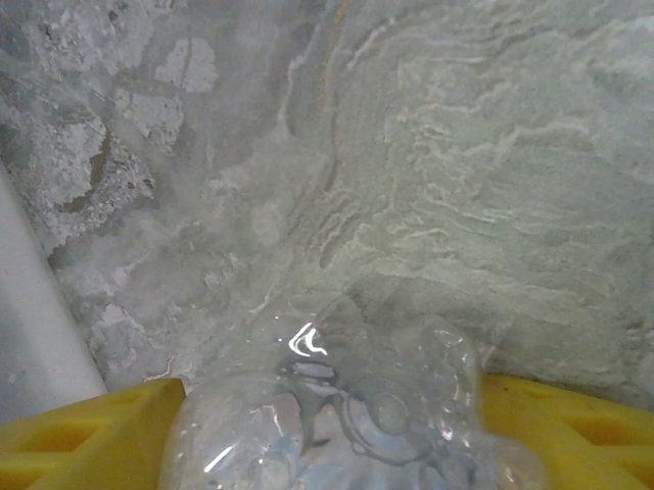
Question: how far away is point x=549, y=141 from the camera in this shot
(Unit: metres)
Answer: around 0.067 m

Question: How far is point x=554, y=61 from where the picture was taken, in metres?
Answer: around 0.062 m

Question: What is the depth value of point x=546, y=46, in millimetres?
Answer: around 62 mm

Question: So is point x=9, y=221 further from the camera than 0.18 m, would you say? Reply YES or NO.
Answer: NO

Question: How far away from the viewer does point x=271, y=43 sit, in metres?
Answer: around 0.078 m

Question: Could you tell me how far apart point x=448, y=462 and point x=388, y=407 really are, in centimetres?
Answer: around 1.3 cm

